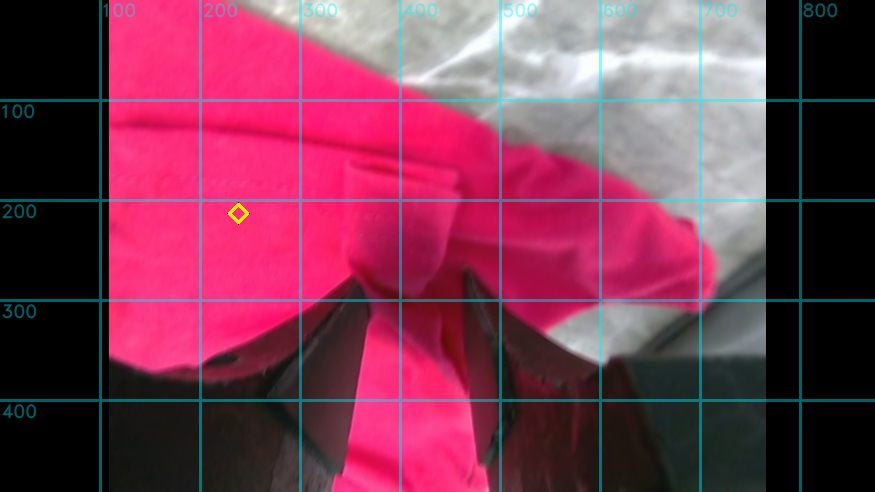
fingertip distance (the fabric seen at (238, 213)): 2.4 in.
